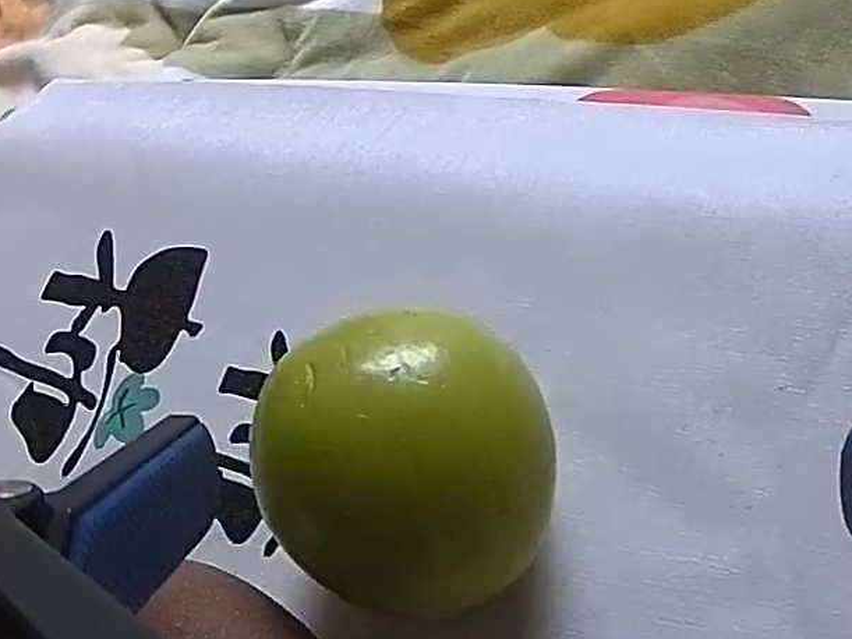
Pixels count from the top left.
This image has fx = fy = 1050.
Once the image is turned upside down by a half-turn rotation, is the green apple at (406, 459) on the right or left of the kiwi at (243, 638)? left
Suppose the camera faces due south. Is the kiwi at (243, 638) on the west or east side of the green apple at (406, 459)? east
